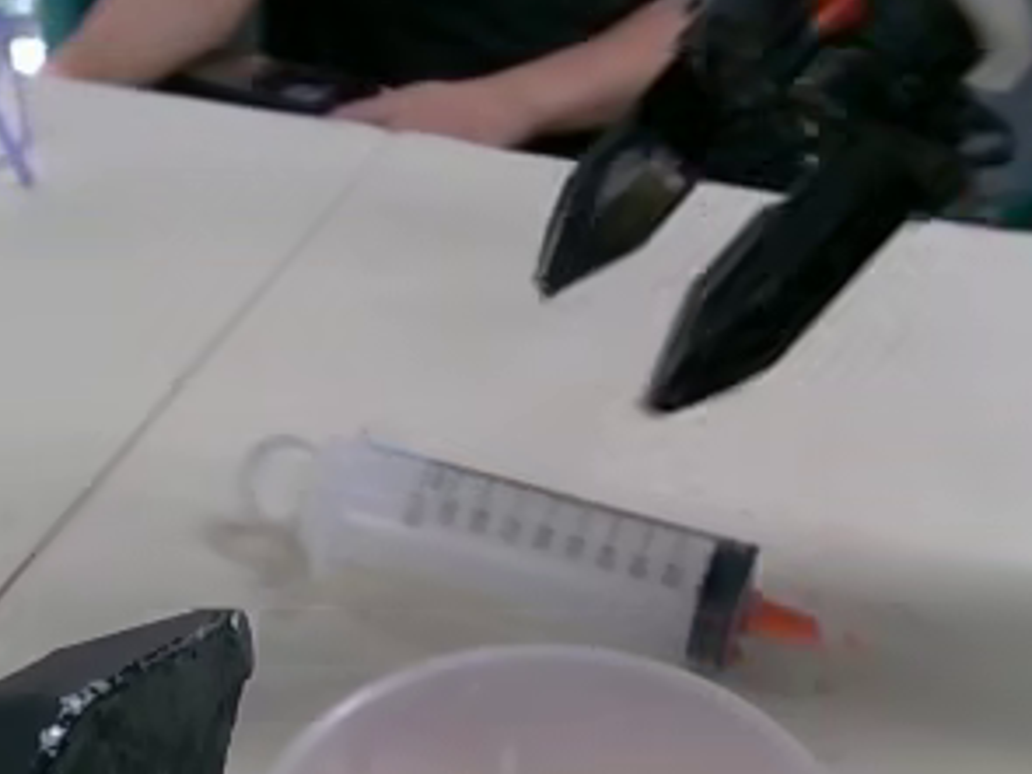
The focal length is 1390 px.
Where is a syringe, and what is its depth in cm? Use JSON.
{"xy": [620, 579], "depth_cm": 40.0}
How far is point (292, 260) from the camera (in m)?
0.58
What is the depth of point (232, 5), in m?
1.09
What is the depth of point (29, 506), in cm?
41.3
